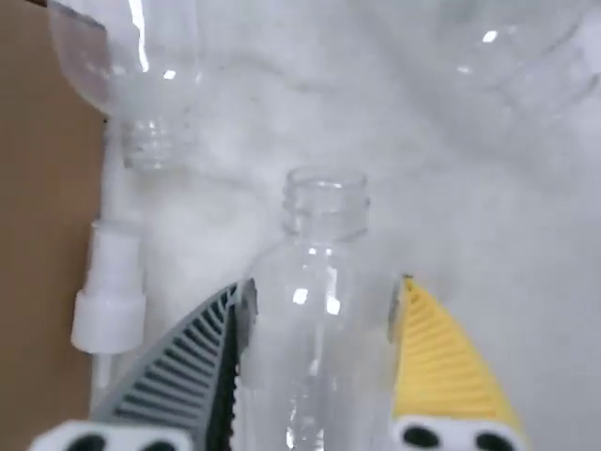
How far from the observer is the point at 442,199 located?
5.46 inches

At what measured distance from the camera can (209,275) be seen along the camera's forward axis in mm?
160

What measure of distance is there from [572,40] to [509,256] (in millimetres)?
67

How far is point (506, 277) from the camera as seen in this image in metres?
0.138

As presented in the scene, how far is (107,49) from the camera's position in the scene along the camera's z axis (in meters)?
0.148

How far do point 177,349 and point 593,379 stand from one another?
5.15 inches

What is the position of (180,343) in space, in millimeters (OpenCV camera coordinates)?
(-34, 33, 119)

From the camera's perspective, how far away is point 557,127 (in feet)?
0.422

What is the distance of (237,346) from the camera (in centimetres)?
13.4

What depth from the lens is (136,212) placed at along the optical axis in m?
0.160

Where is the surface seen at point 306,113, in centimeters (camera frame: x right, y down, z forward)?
(0.2, -3.9, 14.4)

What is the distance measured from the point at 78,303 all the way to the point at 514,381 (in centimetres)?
15.1

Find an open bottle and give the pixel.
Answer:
[326,211]

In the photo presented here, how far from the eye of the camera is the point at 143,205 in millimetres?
159

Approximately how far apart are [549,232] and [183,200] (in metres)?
0.124
